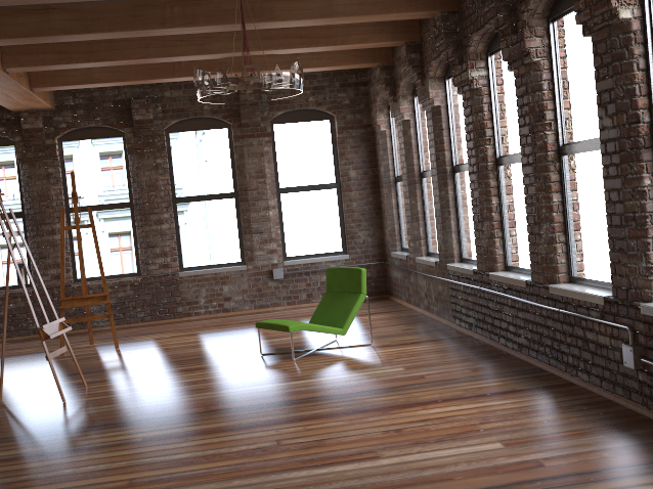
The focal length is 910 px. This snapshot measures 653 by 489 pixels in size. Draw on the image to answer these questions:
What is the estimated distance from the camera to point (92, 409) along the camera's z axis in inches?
289

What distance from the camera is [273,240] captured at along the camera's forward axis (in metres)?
13.0

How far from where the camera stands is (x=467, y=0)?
804cm

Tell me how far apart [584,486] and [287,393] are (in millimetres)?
3261

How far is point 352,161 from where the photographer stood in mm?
13142

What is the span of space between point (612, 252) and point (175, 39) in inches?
215

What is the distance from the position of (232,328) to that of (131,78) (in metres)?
3.30

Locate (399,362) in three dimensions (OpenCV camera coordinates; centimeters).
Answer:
(65, 105, 803)

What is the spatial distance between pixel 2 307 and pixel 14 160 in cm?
204

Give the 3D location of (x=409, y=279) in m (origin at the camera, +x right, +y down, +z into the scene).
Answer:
(1.09, 0.46, 11.75)

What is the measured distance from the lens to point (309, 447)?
5.54 metres

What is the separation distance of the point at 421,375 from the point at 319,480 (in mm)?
2621

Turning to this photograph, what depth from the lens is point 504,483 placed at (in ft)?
14.8

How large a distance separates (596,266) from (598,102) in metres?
1.28

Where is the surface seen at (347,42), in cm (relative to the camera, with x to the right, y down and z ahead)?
(23, -216, 967)

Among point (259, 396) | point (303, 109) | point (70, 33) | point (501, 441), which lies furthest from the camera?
point (303, 109)

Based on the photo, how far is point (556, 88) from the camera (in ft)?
22.3

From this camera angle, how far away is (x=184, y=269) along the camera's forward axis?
1301 cm

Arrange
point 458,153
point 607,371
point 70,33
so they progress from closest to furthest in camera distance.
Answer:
point 607,371, point 70,33, point 458,153

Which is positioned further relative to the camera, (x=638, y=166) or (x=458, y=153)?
(x=458, y=153)

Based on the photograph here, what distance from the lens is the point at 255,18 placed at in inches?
318

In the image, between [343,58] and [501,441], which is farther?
[343,58]

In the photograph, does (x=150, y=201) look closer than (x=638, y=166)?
No
